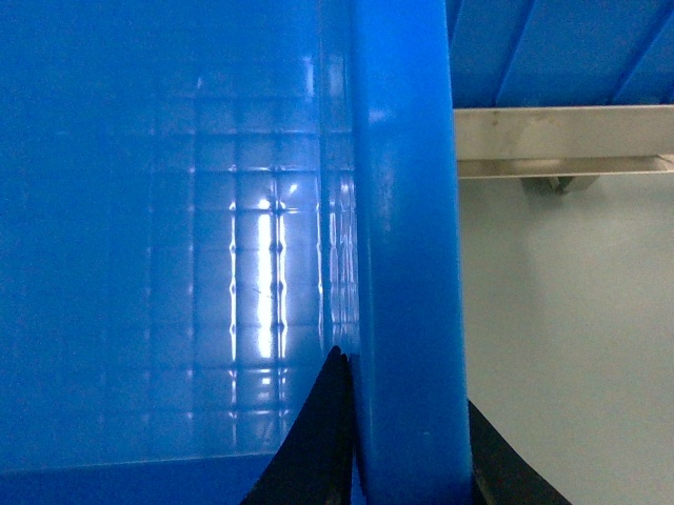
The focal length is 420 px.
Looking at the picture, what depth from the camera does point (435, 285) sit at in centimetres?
6.6

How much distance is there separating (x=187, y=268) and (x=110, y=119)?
0.310ft

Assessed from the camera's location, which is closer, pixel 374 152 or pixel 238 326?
pixel 374 152

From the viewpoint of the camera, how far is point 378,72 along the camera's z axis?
6.9 centimetres

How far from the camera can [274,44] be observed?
0.241m

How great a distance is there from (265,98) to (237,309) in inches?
4.67

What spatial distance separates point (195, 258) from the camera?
223mm

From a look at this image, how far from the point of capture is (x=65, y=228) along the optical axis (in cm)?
22.1

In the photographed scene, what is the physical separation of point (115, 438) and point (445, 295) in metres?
0.208

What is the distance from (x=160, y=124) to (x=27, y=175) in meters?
0.074

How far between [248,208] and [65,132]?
0.108 meters

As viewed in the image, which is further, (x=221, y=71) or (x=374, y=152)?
(x=221, y=71)

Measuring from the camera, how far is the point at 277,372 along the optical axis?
216 mm

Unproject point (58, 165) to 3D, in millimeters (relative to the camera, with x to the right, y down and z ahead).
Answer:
(-153, -52, 226)

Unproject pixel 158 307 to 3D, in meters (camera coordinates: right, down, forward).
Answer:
(-0.096, 0.024, 0.218)

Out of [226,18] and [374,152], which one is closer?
[374,152]

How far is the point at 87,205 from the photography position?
0.734 feet

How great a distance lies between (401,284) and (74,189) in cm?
22.4

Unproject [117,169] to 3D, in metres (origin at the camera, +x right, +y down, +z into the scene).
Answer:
(-0.122, -0.050, 0.227)

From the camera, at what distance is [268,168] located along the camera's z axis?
0.232 meters

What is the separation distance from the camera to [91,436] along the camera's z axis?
0.207 m
